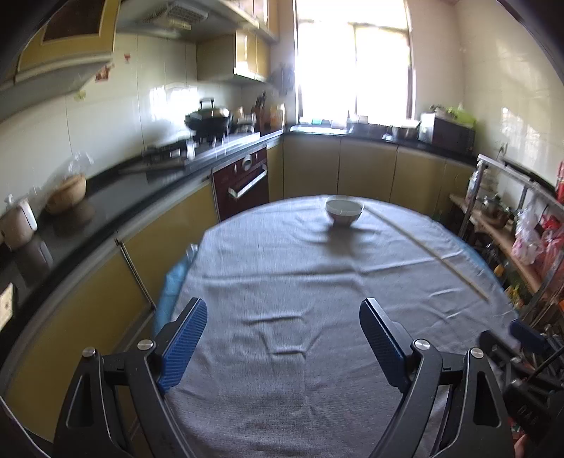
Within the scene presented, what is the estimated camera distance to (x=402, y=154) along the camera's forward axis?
1.30m

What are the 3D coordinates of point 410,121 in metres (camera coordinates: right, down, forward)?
(1.143, -1.079, 1.454)

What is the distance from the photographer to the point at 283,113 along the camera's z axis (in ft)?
5.67

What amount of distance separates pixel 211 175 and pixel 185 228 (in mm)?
221

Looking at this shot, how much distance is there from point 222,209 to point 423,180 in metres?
1.43

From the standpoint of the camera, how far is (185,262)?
1.617 feet

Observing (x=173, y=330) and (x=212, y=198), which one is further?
(x=212, y=198)

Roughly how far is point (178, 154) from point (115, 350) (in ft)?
2.56

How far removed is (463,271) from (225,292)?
599 millimetres

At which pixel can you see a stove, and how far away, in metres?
(170, 151), 0.787 metres

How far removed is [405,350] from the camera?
6.8 cm

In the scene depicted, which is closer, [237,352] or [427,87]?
[237,352]

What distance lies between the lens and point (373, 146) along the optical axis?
1.34 meters

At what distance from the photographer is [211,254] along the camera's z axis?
0.52 metres

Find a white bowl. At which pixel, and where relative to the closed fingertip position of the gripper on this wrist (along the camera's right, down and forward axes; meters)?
[344,210], offset (0.192, -0.134, 0.509)

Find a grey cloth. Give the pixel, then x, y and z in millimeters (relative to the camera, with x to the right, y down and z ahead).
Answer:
[282, 282], at (2, 82, 444)

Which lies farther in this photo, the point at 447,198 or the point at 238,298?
the point at 447,198

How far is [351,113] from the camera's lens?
176.0 centimetres

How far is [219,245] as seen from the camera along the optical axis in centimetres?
55.5

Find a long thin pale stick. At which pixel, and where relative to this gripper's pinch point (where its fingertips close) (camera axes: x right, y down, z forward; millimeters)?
(443, 261), offset (440, 17, 335)

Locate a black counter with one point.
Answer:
(88, 218)

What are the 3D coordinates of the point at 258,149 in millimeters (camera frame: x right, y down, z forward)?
(-122, -497, 1083)
